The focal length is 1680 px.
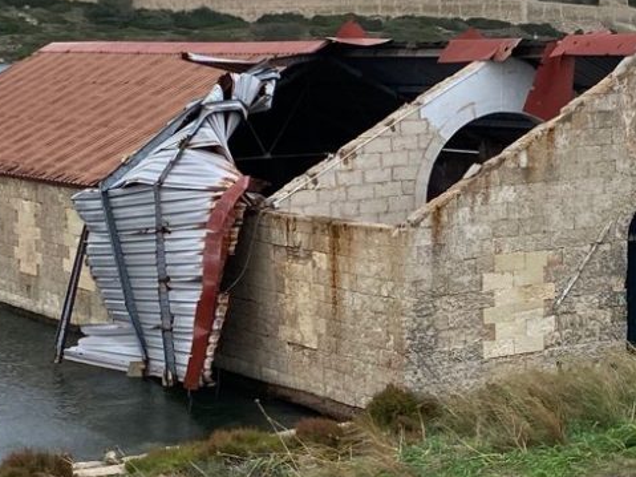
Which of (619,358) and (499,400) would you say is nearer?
(499,400)

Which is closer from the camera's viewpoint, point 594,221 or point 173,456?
point 173,456

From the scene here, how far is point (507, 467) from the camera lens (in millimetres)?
11464

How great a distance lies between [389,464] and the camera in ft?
36.0

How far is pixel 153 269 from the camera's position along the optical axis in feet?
64.3

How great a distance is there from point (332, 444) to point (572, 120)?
5523mm

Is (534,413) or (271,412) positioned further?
(271,412)

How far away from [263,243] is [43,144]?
7083mm

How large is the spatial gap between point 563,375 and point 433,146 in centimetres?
708

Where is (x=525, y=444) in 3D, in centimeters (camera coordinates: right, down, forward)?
(150, 149, 1207)

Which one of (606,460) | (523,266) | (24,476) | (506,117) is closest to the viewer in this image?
(606,460)

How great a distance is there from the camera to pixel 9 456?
15927mm

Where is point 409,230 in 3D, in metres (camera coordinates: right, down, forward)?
(0.90, -0.08, 16.42)

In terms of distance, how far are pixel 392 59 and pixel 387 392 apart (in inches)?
327

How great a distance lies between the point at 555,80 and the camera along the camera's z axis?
2016 centimetres

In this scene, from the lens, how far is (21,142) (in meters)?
25.6

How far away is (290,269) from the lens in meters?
18.3

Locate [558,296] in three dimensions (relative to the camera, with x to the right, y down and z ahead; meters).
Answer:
(2.54, 0.62, 17.68)

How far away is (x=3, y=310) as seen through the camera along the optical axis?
25864mm

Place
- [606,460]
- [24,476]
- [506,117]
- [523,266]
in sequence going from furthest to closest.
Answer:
[506,117]
[523,266]
[24,476]
[606,460]

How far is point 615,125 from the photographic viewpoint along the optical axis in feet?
59.4

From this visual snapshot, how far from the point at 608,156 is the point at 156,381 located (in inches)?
240

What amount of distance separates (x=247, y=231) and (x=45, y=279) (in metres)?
5.77
